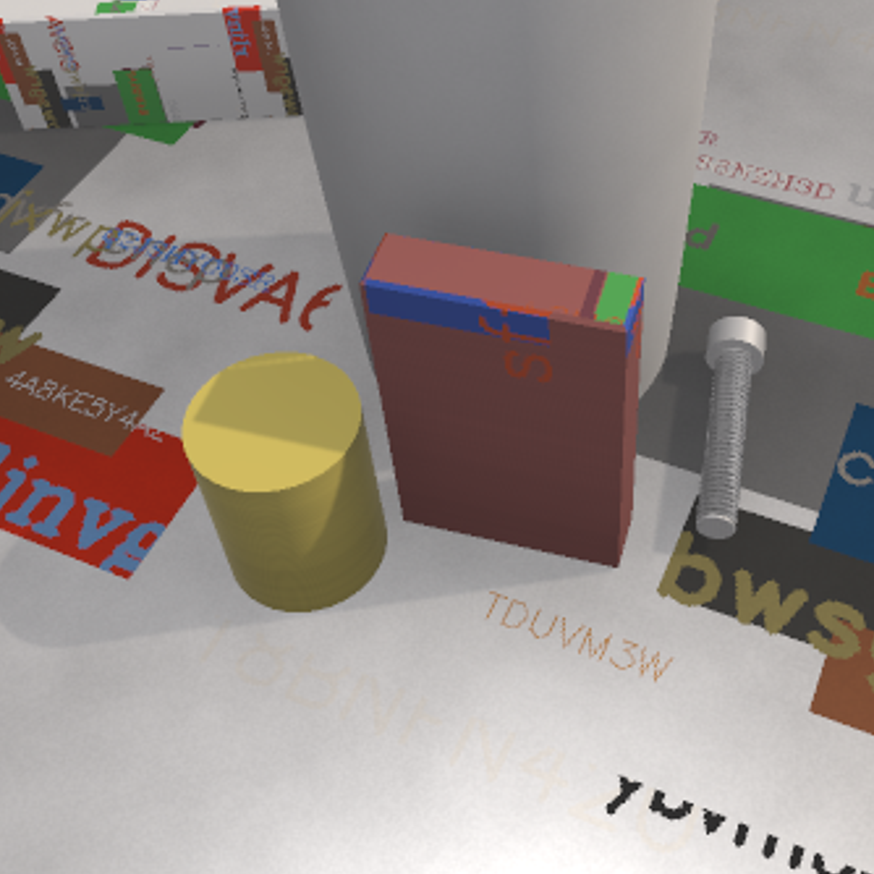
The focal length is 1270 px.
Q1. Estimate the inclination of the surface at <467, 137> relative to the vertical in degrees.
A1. 1°

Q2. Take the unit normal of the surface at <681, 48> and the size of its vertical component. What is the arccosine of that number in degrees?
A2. 89°

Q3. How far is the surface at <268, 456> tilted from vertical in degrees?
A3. 90°

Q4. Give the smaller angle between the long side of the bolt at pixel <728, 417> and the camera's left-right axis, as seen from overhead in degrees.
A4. 77°

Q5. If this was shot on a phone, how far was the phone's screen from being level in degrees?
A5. 38°

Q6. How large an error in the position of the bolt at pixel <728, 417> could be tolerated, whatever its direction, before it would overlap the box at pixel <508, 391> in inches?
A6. 0.5 in

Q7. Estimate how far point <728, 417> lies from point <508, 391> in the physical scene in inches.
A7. 2.5 in

